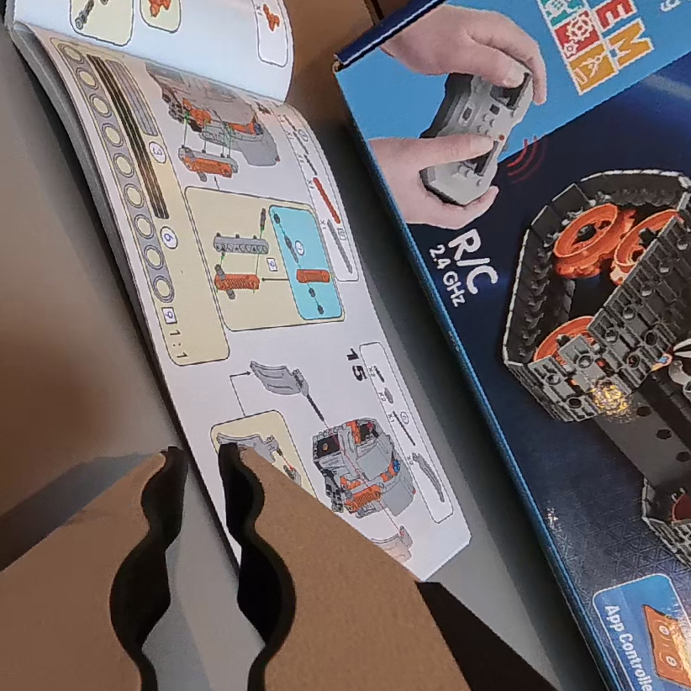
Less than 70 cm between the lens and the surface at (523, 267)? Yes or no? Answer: yes
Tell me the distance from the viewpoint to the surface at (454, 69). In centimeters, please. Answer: 28.4 cm
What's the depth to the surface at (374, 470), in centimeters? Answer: 23.2 cm
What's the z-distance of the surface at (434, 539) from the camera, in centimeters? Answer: 24.4 cm
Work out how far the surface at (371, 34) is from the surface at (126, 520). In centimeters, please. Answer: 23.5 cm
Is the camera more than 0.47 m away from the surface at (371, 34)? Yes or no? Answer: no
